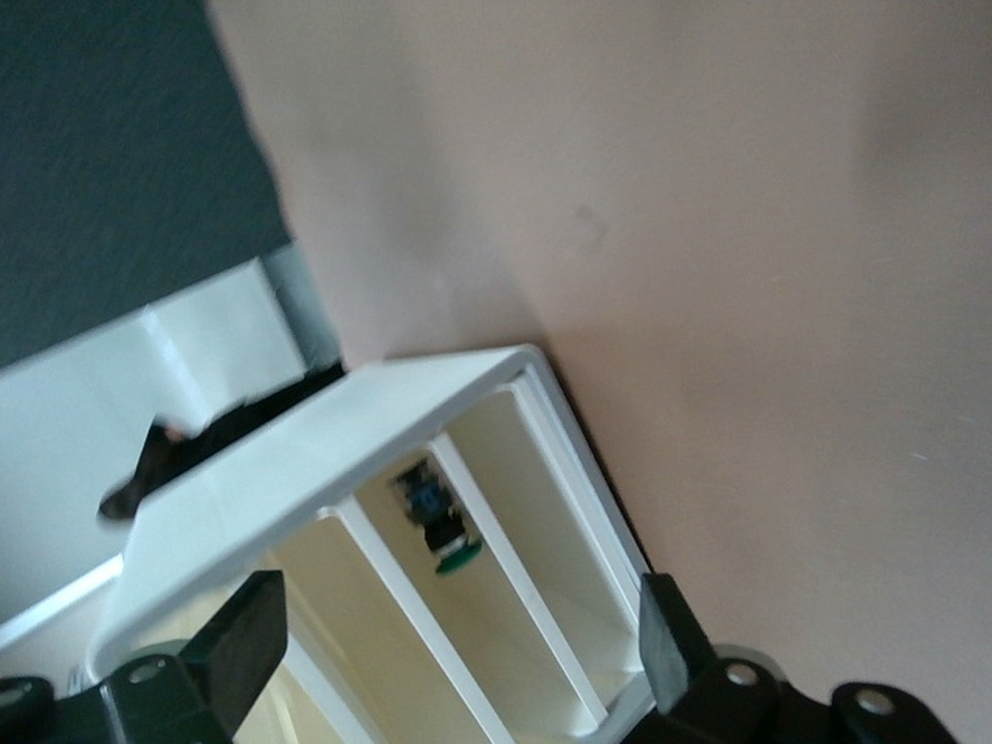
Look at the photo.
Please give the horizontal and the vertical move that line up the jaws with the thin white bar @ 442,448.
=> 1 inch to the left and 0 inches up
Distance from the jaw tips to the thin white bar @ 442,448 along the approach axis?
=> 8 inches
